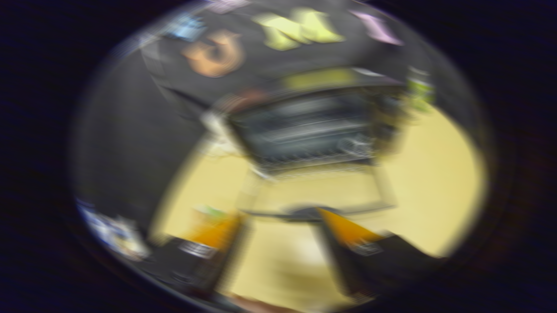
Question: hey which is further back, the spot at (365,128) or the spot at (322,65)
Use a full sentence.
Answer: Between the spot at (365,128) and the spot at (322,65), the greater distance from the camera belongs to the spot at (322,65).

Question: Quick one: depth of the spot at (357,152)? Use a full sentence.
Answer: Judging by eye, the spot at (357,152) is 24.2 cm from the camera.

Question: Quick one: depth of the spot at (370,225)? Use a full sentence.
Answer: The range from the camera to the spot at (370,225) is 18.1 cm.

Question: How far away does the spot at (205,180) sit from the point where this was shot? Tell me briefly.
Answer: The depth of the spot at (205,180) is 41.5 cm.

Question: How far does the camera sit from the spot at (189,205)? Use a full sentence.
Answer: In this image, the depth of the spot at (189,205) is roughly 34.4 cm.

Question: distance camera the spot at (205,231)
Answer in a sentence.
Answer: The distance between the camera and the spot at (205,231) comes out to 9.3 cm.

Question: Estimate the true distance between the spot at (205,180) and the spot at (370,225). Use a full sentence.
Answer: The spot at (370,225) lies at a distance from the spot at (205,180) of about 46.5 cm.

